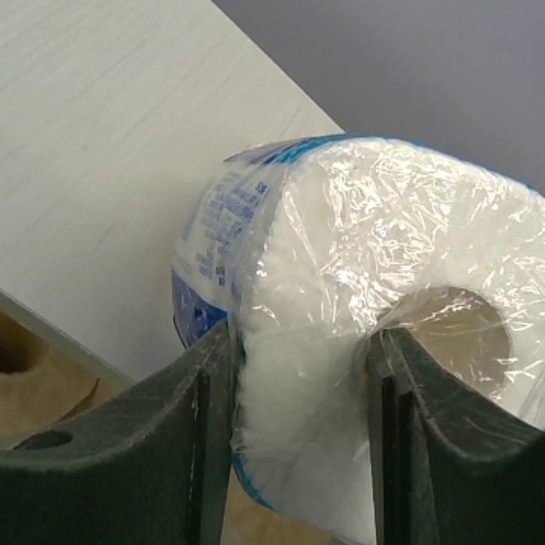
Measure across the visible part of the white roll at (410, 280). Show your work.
Actual span ≈ 8.2 cm
Endpoints: (239, 393), (539, 196)
Apparent span = √((539 - 239)² + (393 - 196)²) = 359 px
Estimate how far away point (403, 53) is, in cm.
37.1
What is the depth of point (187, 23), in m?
0.30
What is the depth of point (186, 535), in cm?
8.5
